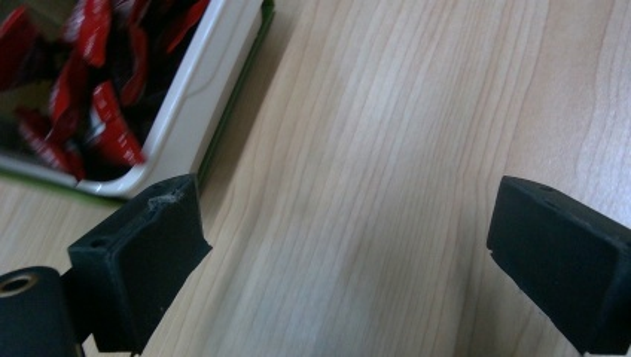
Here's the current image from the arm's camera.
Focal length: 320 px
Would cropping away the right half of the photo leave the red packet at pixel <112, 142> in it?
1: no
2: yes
2
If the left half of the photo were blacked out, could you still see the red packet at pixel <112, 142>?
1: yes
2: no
2
